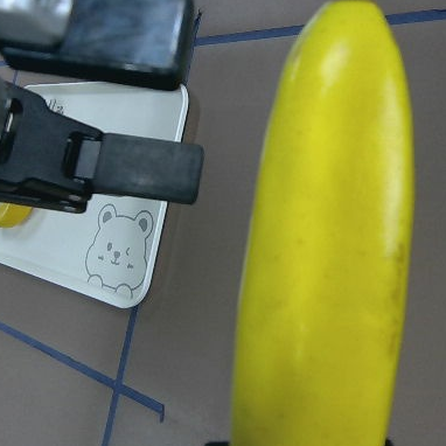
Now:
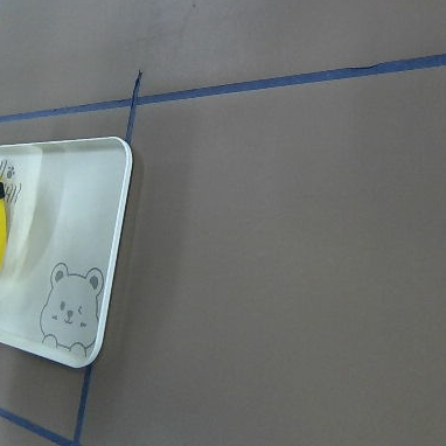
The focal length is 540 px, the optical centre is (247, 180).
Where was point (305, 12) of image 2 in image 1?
out of view
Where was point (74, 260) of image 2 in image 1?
[122, 202]
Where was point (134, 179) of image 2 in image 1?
[190, 121]
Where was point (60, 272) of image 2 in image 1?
[108, 213]
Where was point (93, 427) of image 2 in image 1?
[137, 368]
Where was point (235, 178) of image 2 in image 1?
hidden
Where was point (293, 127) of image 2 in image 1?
hidden
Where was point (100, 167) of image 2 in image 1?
[154, 109]
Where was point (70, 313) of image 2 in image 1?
[117, 254]
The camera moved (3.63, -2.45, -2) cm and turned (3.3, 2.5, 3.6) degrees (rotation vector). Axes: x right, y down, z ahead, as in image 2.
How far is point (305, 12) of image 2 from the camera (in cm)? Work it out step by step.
In image 1: out of view, so can't triangulate
Estimated depth ≈ 53.0 cm
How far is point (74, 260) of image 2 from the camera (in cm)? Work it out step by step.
In image 1: (122, 202)
Lens distortion: small
With the camera's turn undone = (122, 202) rotated by (-3.3, -2.5, -3.6) degrees = (99, 242)
Shift in x = 99 - 74 = 25 px
Pixels from centre = 99 - 247 = -148 px
Depth = (focal length × move right - pixels from centre × move ahead) / shift = (540 × 3.63 - (-148) × (-2)) / 25 = (1960.2 - 296) / 25 = 1664.2 / 25 = 66.6 cm
